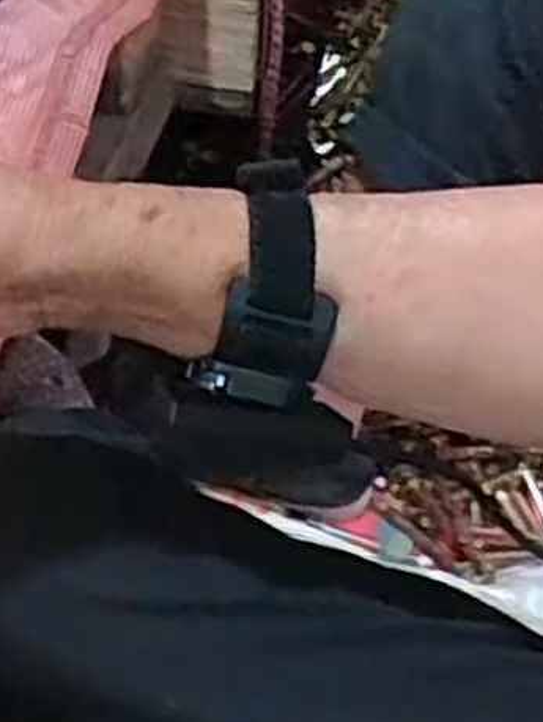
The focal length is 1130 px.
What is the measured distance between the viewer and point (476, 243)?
37.1cm

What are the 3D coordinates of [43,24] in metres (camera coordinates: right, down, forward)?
(-0.132, -0.195, 0.632)

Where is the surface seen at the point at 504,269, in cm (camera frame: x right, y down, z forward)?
(7.4, -3.0, 36.7)

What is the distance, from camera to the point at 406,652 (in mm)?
425

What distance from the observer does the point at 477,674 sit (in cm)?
42.6

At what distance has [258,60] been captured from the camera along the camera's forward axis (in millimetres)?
876

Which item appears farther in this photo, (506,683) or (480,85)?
(480,85)

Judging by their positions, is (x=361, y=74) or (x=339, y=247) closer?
(x=339, y=247)

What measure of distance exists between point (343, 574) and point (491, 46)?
18.59 inches

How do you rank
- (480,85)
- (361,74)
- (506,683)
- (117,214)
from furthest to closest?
(361,74) → (480,85) → (506,683) → (117,214)

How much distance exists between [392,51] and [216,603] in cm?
49.2

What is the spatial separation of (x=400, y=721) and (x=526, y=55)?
0.536m

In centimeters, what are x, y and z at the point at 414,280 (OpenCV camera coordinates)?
(4.6, -2.6, 36.8)

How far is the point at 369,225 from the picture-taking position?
370 millimetres

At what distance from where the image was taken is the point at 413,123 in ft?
2.731

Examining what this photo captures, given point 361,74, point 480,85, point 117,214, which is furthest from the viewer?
point 361,74

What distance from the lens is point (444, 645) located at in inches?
16.90

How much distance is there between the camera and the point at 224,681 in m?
0.413

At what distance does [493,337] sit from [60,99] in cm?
32.2

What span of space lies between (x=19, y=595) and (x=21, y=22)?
354mm

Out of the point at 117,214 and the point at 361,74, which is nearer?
the point at 117,214

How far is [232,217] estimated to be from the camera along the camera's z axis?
0.361 meters

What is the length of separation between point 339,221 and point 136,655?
6.81 inches
